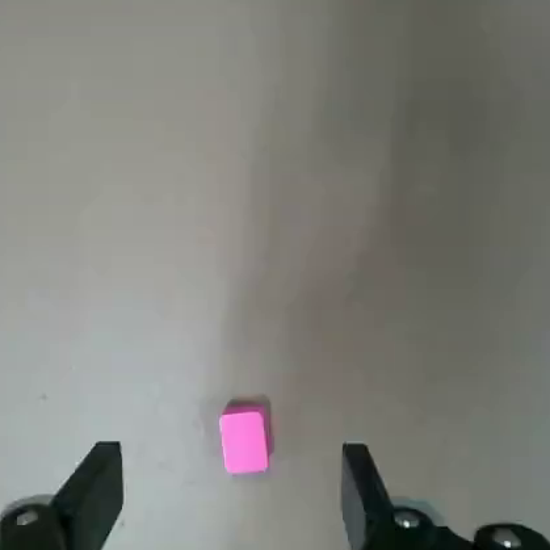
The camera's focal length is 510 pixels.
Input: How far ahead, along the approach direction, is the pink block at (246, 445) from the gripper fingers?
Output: 109 mm ahead.
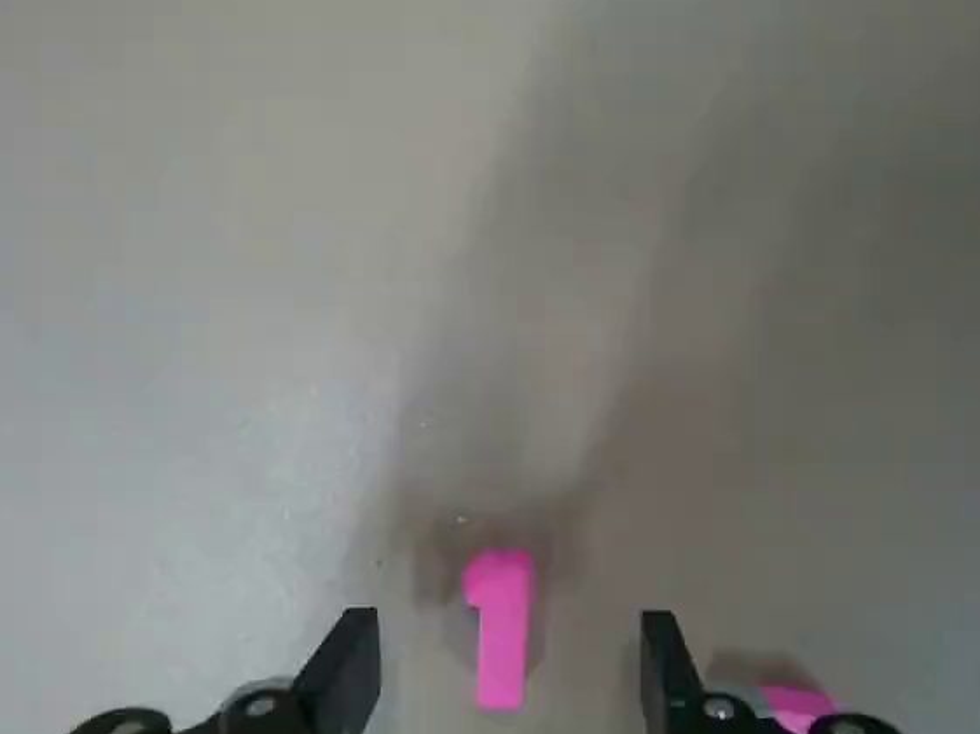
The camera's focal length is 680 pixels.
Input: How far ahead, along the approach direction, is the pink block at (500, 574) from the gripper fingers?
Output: 8 mm ahead.
